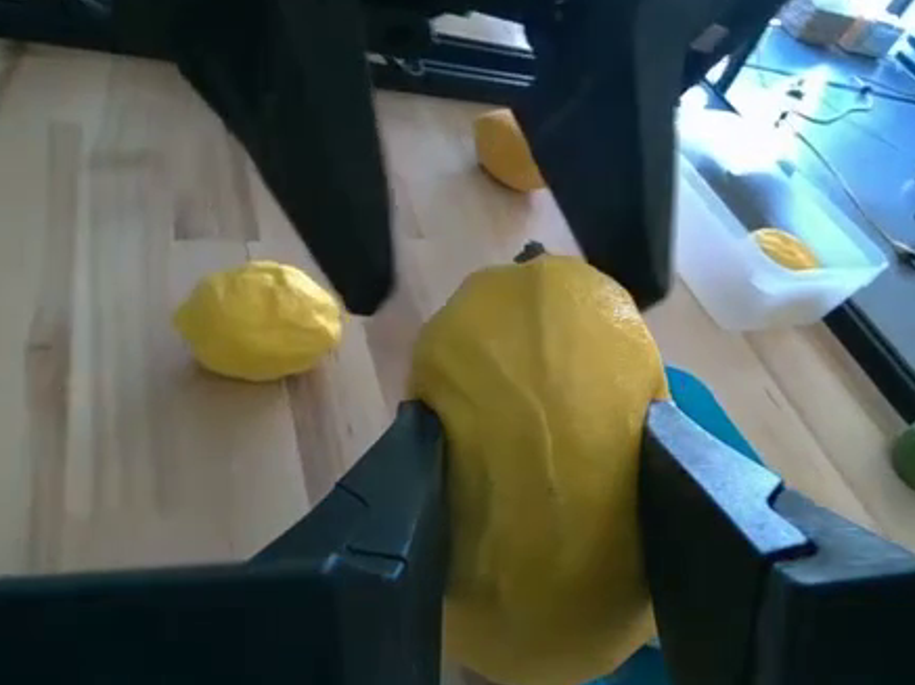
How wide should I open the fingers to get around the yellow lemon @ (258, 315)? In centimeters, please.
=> 6.9 centimeters
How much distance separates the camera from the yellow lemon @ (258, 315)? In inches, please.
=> 11.2 inches
